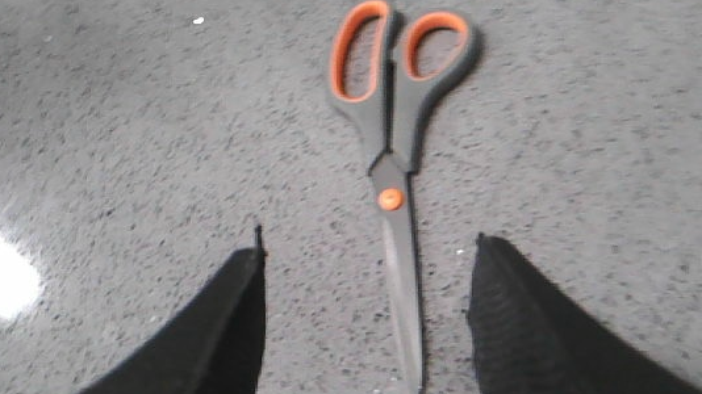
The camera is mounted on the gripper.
**How far laterally do the gripper fingers have to travel to be aligned with the scissors, in millimeters? A rough figure will do.**
11 right

**How far ahead of the fingertips, along the approach axis, is the scissors, in millimeters? A rough figure will do. Digits only.**
190

